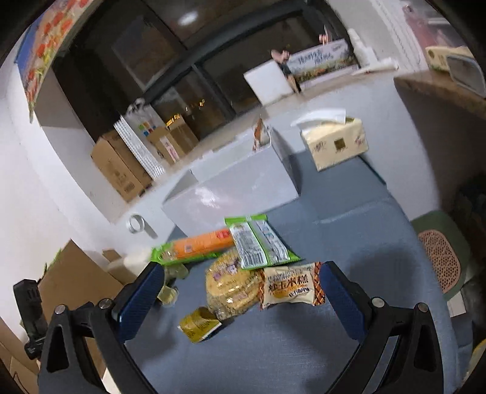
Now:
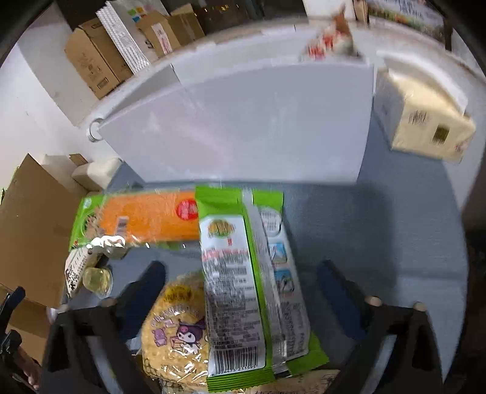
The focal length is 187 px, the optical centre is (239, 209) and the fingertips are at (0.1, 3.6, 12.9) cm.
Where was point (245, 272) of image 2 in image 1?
[251, 235]
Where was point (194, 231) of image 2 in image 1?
[227, 241]
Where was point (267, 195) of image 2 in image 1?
[257, 216]
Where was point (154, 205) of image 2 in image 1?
[204, 237]
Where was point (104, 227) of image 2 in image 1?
[177, 251]
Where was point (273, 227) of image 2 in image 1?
[261, 223]
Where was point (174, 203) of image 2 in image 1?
[215, 234]
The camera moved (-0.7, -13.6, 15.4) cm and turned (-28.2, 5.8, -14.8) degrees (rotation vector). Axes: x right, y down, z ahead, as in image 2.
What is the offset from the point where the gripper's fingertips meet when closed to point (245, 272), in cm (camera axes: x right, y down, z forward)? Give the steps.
Same point in image 1: (251, 235)
Lens distortion: small
Without the rotation = (251, 235) rotated by (28.2, -5.8, 14.8) degrees = (237, 141)
Shift in y = 141 - 272 = -131 px
Pixels from centre = 141 - 209 = -68 px
Depth = (focal length * move down - pixels from centre * move ahead) / shift = (187 * (-13.6) - (-68) * 15.4) / (-131) = (-2543.2 - (-1047.2)) / (-131) = -1496 / (-131) = 11.4 cm
Right of the camera ~ 0.3 cm
Down from the camera ~ 4.0 cm
Offset = (right, down, depth) - fingertips = (0.3, 4.0, 11.4) - (0.1, 3.6, 12.9) = (0.2, 0.4, -1.5) cm
Would closing now pinch that exact spot? yes
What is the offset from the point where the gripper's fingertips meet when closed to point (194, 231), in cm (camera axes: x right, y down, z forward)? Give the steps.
Same point in image 1: (227, 241)
Lens distortion: small
Without the rotation = (227, 241) rotated by (28.2, -5.8, 14.8) degrees = (211, 140)
Shift in y = 140 - 231 = -91 px
Pixels from centre = 140 - 209 = -69 px
Depth = (focal length * move down - pixels from centre * move ahead) / shift = (187 * (-13.6) - (-69) * 15.4) / (-91) = (-2543.2 - (-1062.6)) / (-91) = -1480.6 / (-91) = 16.3 cm
Right of the camera = (x - centre x) * depth / focal length = (194 - 239) * 16.3 / 187 = -3.9 cm
Down from the camera = (y - centre y) * depth / focal length = (231 - 209) * 16.3 / 187 = 1.9 cm
Offset = (right, down, depth) - fingertips = (-3.9, 1.9, 16.3) - (0.1, 3.6, 12.9) = (-4.0, -1.7, 3.4) cm
Would closing now pinch that exact spot? no
